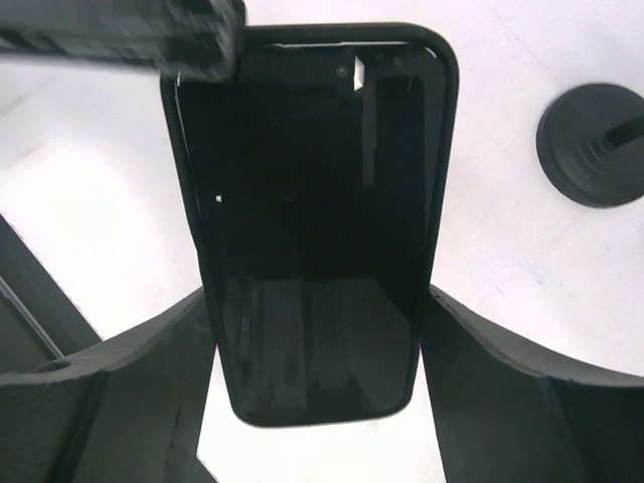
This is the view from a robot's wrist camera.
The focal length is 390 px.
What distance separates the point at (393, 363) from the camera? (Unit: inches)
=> 5.9
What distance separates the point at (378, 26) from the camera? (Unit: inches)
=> 3.7
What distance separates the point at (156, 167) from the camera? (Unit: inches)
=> 12.7
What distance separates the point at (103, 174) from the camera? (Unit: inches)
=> 12.6
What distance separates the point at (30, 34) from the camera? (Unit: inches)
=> 2.4
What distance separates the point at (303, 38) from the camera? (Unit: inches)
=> 3.7
